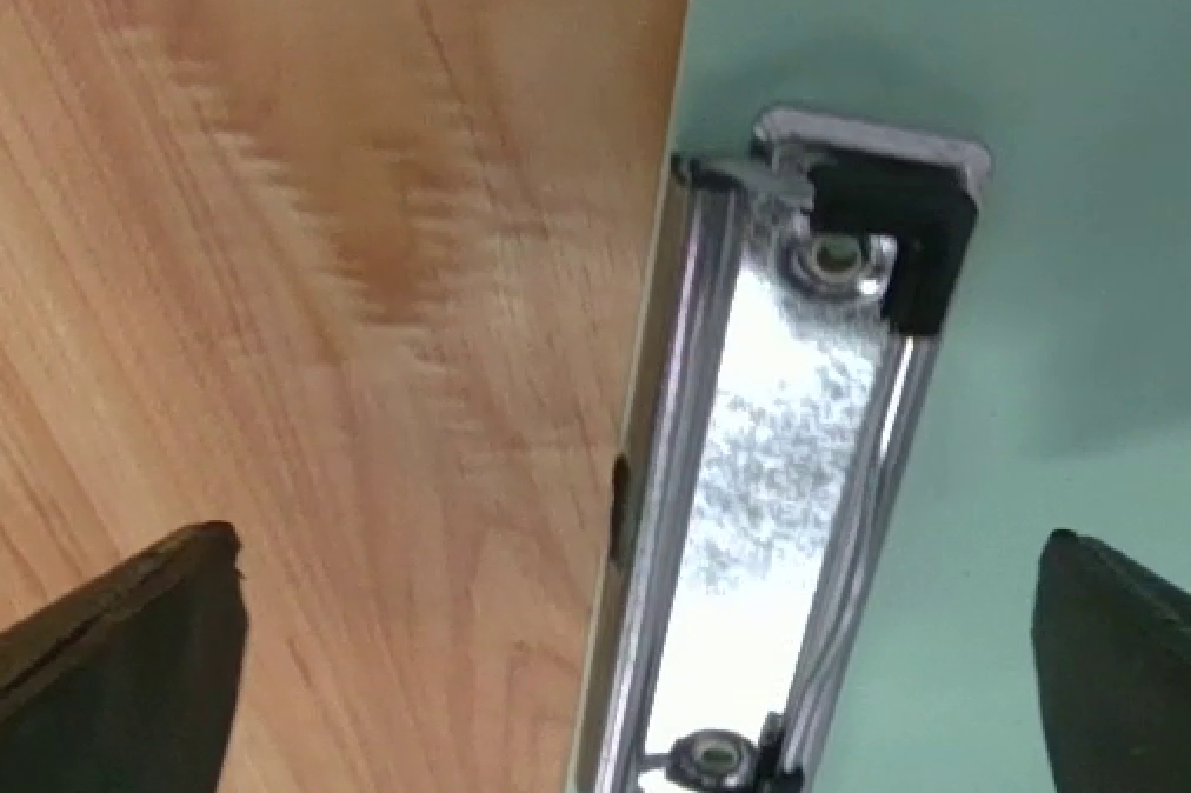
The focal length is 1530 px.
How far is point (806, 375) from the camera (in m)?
0.15
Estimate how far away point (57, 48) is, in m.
0.15
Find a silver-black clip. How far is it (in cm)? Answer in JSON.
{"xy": [815, 231], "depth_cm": 14.4}
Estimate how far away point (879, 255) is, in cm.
14.5
